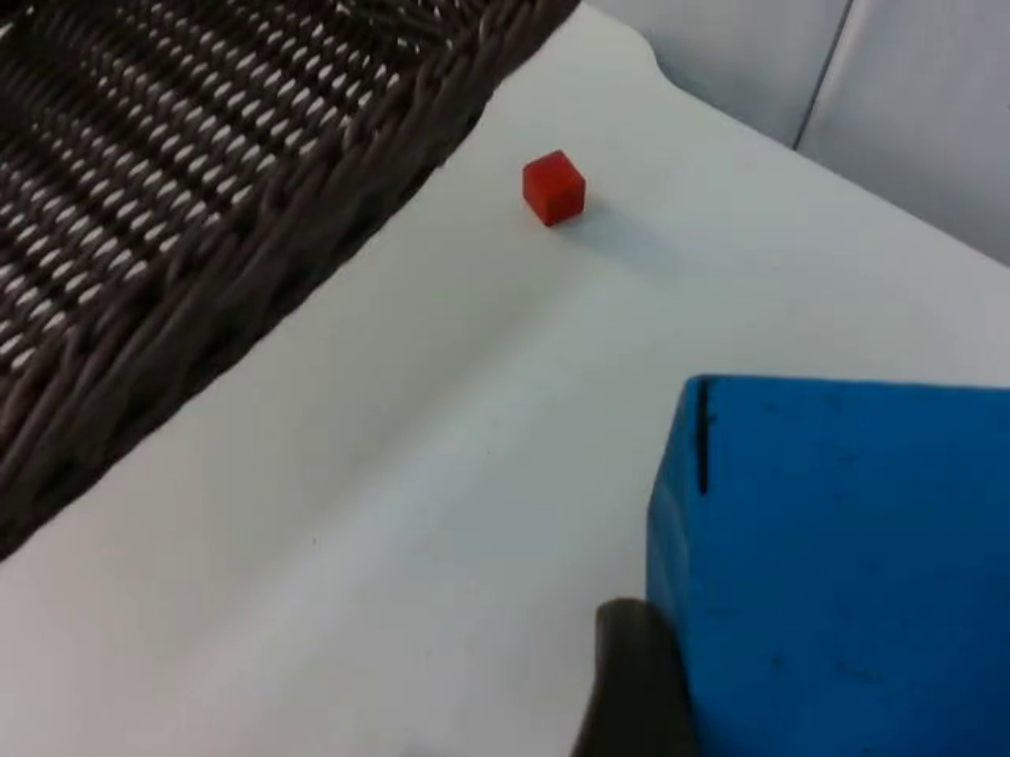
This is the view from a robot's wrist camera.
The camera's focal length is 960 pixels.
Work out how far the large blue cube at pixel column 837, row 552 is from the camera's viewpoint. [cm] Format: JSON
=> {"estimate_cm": 9.8}
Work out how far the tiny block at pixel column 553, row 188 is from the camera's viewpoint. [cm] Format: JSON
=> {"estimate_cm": 58.0}
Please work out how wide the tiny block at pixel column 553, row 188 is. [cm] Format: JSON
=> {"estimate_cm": 4.0}
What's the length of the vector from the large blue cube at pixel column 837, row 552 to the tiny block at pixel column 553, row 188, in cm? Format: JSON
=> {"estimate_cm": 50.4}
